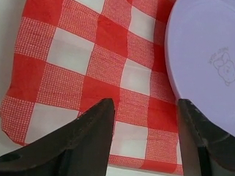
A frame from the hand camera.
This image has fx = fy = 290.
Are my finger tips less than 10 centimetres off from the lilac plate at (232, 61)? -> no
